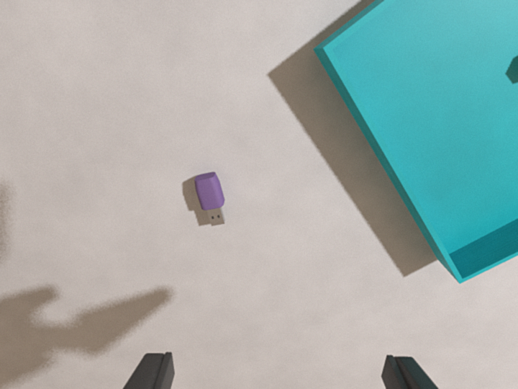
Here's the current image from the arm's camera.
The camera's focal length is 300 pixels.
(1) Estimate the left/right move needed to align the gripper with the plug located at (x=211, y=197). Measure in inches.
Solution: 1.3 inches left
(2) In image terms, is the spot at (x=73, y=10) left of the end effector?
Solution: yes
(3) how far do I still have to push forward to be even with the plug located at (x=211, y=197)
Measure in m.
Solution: 0.090 metres
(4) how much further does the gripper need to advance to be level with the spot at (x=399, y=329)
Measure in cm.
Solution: 10.7 centimetres
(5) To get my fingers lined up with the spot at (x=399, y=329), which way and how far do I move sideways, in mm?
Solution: 102 millimetres right
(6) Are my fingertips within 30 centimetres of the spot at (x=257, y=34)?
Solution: yes
